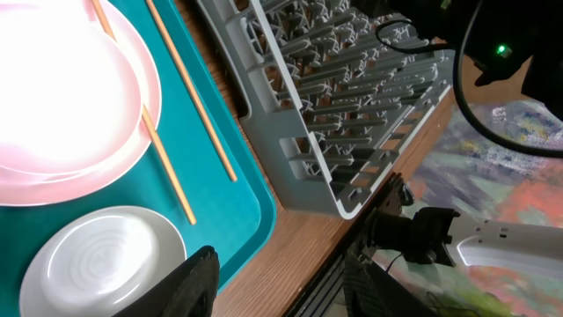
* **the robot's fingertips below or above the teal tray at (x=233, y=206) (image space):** below
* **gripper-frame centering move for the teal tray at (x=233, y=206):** 6.2 centimeters left / 14.2 centimeters down
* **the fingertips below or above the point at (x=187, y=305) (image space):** above
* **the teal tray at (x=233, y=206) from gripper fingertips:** 27.6 centimeters
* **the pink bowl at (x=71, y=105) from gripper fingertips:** 24.8 centimeters
